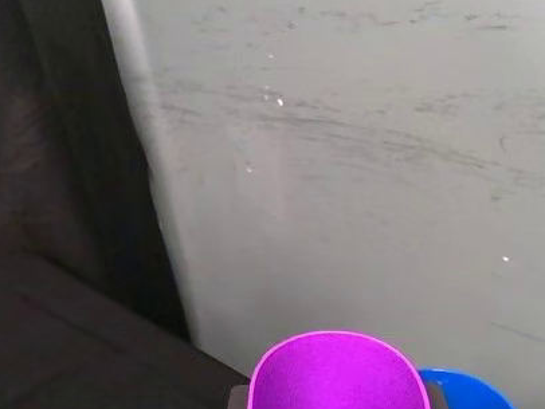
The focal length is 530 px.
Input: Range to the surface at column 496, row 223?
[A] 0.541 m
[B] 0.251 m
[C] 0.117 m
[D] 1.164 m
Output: [A]
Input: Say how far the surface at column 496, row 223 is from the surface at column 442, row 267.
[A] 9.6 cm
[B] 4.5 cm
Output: [A]
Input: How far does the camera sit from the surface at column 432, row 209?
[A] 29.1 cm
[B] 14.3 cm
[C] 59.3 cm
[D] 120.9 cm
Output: [C]
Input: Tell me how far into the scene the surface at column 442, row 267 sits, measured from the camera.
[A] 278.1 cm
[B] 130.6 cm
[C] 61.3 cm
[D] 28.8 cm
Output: [C]
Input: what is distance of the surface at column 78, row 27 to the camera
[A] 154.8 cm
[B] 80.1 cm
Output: [B]
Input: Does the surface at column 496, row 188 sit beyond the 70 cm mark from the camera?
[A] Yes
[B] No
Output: [B]
